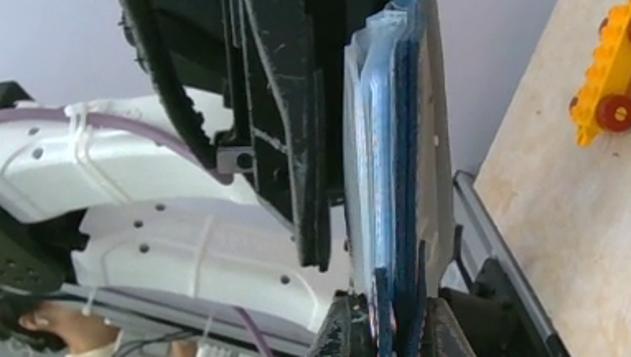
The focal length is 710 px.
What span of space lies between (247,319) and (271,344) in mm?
77

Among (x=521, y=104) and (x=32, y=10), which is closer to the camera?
(x=521, y=104)

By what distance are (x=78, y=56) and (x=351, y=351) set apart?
749 mm

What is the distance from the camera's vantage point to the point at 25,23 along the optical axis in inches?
30.92

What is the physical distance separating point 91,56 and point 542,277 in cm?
52.4

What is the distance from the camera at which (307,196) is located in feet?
0.614

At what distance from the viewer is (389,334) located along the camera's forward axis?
113mm

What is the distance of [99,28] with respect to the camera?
0.786 metres

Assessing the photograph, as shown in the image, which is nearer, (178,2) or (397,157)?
(397,157)

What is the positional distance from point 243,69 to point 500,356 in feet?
1.238

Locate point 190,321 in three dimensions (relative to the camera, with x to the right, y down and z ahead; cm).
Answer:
(-15.0, 17.7, 89.7)

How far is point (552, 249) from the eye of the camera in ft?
1.829

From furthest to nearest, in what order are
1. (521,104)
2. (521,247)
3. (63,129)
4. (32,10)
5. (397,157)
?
(32,10) → (521,104) → (521,247) → (63,129) → (397,157)

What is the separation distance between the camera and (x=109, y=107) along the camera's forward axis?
1.466 ft

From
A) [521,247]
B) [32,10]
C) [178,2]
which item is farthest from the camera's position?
[32,10]

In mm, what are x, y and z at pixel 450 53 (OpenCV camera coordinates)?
(154, -140, 796)

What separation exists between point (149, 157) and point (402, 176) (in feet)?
1.075

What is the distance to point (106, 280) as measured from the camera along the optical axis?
532 mm

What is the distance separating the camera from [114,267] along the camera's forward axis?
523mm

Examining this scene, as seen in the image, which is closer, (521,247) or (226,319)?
(521,247)

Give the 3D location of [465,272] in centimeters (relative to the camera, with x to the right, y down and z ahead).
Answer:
(14.3, 8.9, 66.1)

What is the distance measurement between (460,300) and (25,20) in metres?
0.534

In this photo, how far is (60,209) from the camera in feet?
1.553
